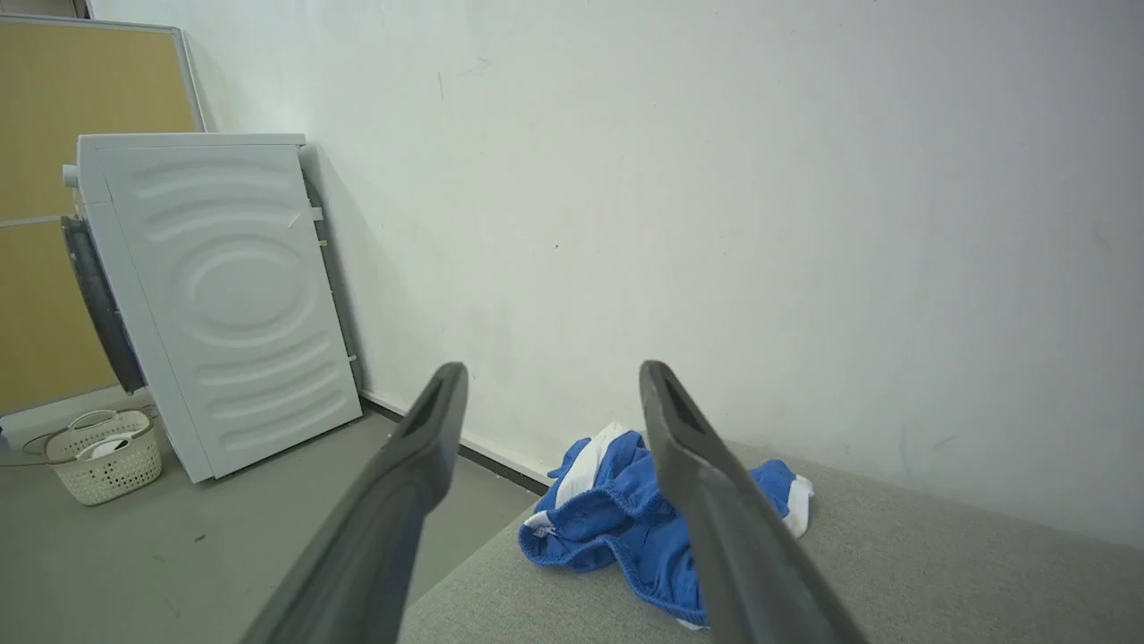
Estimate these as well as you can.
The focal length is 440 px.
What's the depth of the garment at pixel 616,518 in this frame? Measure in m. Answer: about 0.343 m
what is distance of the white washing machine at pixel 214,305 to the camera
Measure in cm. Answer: about 97.5 cm
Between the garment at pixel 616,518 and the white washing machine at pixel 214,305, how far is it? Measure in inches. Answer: about 42.0 in
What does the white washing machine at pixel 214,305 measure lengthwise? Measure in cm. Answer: about 77.7 cm
